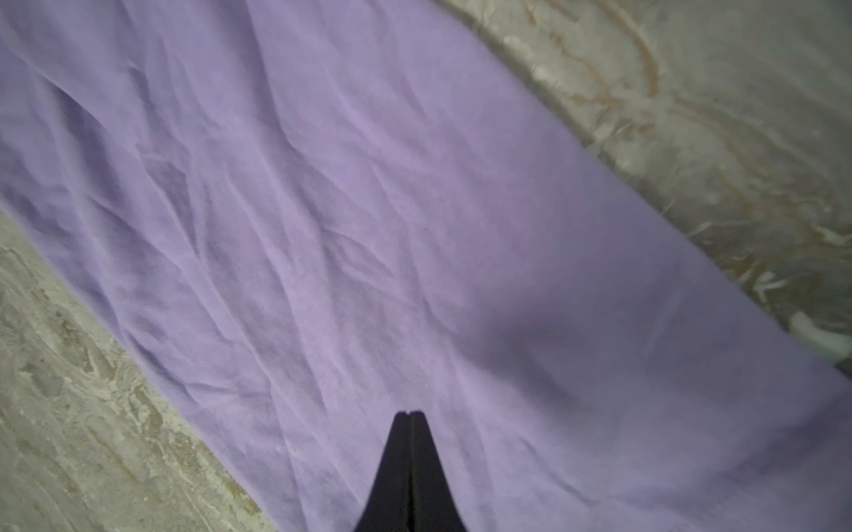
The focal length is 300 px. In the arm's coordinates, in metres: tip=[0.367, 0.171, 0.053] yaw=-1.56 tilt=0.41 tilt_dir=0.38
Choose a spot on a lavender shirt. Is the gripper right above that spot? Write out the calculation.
Lavender shirt: pixel (368, 231)
Where the gripper would land: (429, 371)
Offset right in the image ≈ -0.027 m
Offset up in the image ≈ 0.059 m
Image right, in the arm's axes = (cos(yaw), sin(yaw)) = (cos(-1.56), sin(-1.56)) = (0.011, -1.000)
Image up, in the arm's axes = (-sin(yaw), cos(yaw)) = (1.000, 0.011)
Move = offset right × image right + offset up × image up = -0.027 × (0.011, -1.000) + 0.059 × (1.000, 0.011) = (0.059, 0.028) m
Target = tip + move = (0.367, 0.171) + (0.059, 0.028) = (0.426, 0.199) m
Distance to move = √(0.059² + 0.028²) = 0.065 m
Lined up (within 0.02 m)? 0.065 ≥ 0.02, so no
